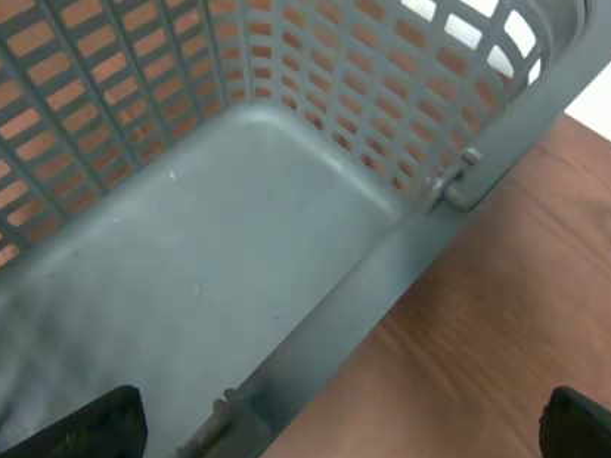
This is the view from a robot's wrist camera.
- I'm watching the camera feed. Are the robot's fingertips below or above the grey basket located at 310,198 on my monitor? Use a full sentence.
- The robot's fingertips appear below the grey basket located at 310,198 in the picture.
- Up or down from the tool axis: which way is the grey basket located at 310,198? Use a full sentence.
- To aim directly at the grey basket located at 310,198, the end effector must shift, in its own frame, down.
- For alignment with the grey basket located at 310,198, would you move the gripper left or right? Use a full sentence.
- To bring the tool in line with the grey basket located at 310,198, nudge it left.
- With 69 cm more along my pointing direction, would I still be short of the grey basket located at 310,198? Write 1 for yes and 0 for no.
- 0
